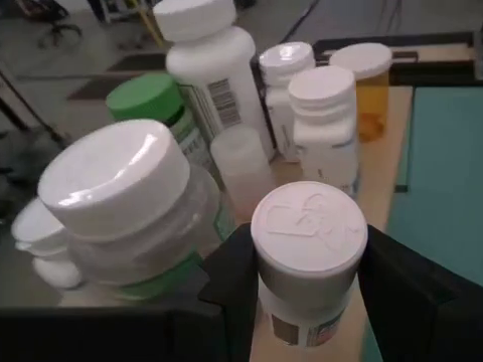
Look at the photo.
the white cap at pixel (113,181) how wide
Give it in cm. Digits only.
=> 4.5
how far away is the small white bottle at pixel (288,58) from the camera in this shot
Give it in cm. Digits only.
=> 23.2
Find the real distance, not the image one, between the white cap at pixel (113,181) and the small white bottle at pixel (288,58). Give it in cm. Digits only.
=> 16.7
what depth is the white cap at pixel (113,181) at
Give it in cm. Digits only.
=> 10.3
